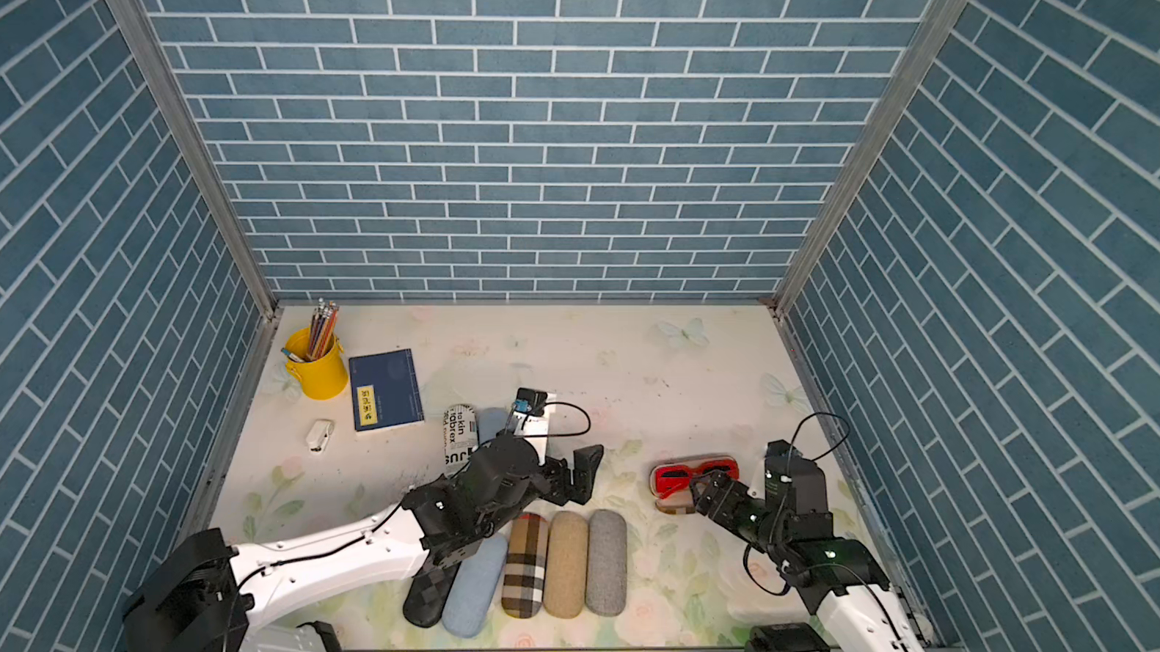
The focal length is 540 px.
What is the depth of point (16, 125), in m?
0.617
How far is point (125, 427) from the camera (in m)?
0.794
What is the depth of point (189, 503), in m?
0.973
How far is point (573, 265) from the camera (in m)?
1.189
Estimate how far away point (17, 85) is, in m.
0.615
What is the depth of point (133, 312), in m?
0.817
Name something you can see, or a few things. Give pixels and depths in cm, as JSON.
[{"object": "grey case tortoise sunglasses", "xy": [607, 529], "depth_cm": 86.8}, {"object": "beige case purple glasses", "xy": [567, 572], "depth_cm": 82.0}, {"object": "plaid beige glasses case", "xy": [525, 568], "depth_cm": 82.5}, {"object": "coloured pencils bundle", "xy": [322, 322], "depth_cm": 98.1}, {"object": "dark blue book", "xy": [387, 389], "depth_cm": 107.5}, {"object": "yellow pencil cup", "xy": [323, 376], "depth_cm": 100.4}]
